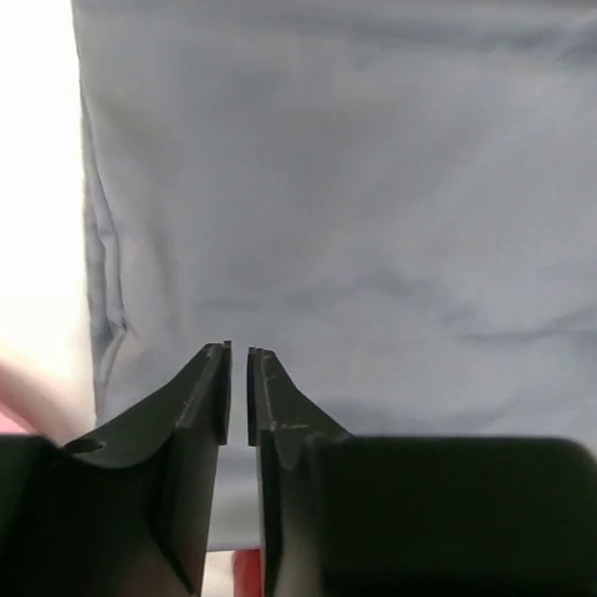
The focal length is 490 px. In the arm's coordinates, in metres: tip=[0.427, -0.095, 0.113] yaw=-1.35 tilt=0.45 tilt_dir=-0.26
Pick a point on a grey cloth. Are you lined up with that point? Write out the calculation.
Grey cloth: at (396, 195)
Going straight down, the gripper lands at: (200, 245)
Offset right in the picture ≈ 0.099 m
Offset up in the picture ≈ 0.019 m
Picture right, in the arm's axes = (cos(yaw), sin(yaw)) = (cos(-1.35), sin(-1.35)) = (0.219, -0.976)
Picture up, in the arm's axes = (-sin(yaw), cos(yaw)) = (0.976, 0.219)
Move = offset right × picture right + offset up × picture up = 0.099 × (0.219, -0.976) + 0.019 × (0.976, 0.219) = (0.040, -0.092) m
Target = tip + move = (0.427, -0.095) + (0.040, -0.092) = (0.467, -0.187) m
Distance to move = √(0.040² + (-0.092)²) = 0.100 m
Lined up (within 0.02 m)? 0.100 ≥ 0.02, so no
